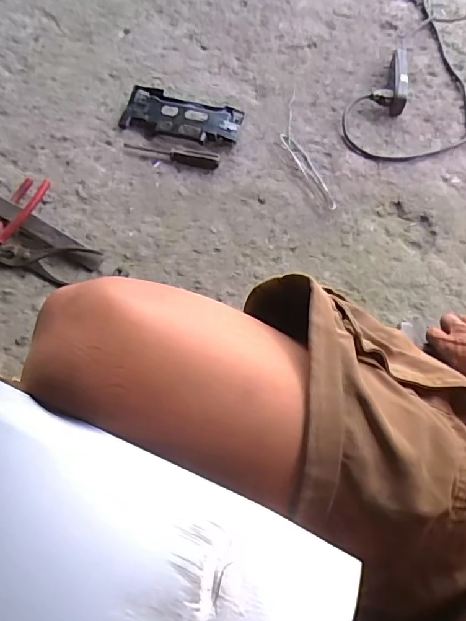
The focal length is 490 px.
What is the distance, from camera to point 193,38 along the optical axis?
3.307 feet

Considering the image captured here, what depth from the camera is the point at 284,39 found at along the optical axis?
1031mm

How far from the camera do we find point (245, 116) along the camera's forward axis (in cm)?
89.2

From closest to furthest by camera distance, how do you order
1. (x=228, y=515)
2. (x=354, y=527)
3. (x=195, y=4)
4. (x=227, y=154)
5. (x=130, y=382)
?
1. (x=228, y=515)
2. (x=130, y=382)
3. (x=354, y=527)
4. (x=227, y=154)
5. (x=195, y=4)

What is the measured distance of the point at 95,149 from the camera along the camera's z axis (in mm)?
837

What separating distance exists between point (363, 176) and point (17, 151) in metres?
0.589

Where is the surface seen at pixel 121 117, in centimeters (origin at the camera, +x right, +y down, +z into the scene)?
(-20.0, -34.5, 87.5)

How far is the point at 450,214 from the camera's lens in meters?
0.812

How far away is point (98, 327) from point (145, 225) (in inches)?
21.95

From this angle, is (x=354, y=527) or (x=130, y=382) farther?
(x=354, y=527)

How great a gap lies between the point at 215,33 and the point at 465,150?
21.81 inches

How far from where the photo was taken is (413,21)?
1.082 m

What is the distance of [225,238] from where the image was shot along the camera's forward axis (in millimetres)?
763

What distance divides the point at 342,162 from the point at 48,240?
507 mm

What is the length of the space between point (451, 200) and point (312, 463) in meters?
0.722

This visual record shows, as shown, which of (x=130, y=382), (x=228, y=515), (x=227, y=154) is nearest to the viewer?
(x=228, y=515)

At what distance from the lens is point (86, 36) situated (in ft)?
3.194

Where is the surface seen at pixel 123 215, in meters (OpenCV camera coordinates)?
(-0.173, -0.149, 0.773)

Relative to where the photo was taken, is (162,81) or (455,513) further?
(162,81)

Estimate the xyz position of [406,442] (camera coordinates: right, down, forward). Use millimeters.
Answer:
(91, 69, 255)

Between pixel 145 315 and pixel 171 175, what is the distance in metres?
0.629

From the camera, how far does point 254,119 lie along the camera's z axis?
89.7 centimetres
